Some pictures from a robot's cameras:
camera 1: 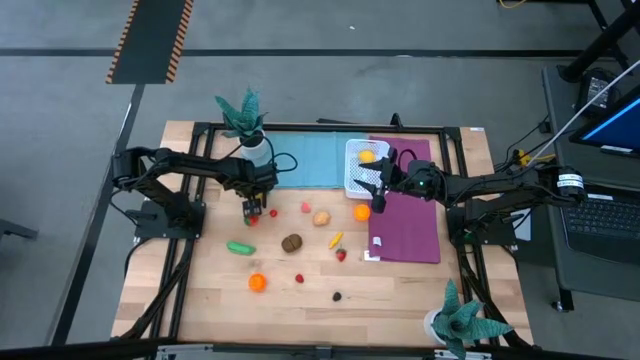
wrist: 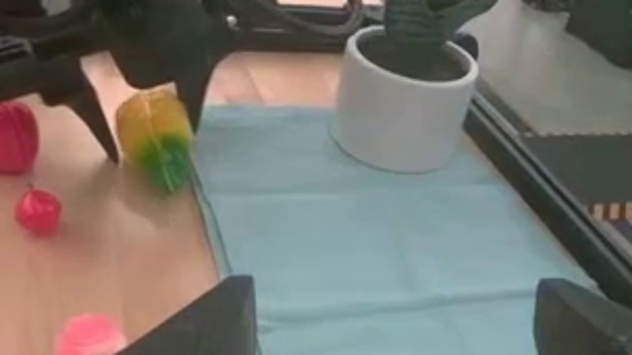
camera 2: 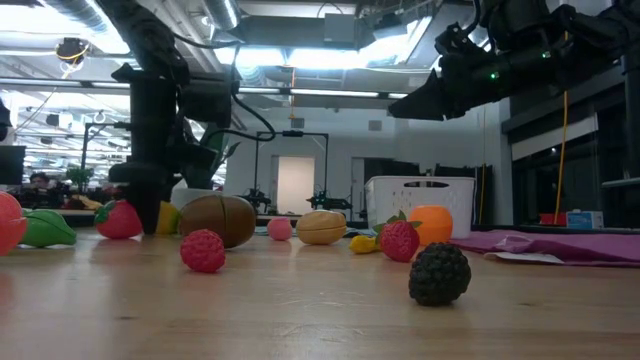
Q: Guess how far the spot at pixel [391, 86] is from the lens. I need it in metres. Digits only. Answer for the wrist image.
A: 0.464
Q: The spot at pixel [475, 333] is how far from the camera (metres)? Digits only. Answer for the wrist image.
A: 0.370
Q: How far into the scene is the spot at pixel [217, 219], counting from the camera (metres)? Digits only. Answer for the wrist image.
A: 0.415
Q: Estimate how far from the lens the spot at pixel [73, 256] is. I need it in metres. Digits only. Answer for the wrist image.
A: 0.372
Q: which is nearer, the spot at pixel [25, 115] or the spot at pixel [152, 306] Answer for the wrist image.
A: spot at pixel [152, 306]
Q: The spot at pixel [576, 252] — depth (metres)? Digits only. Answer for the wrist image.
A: 0.443
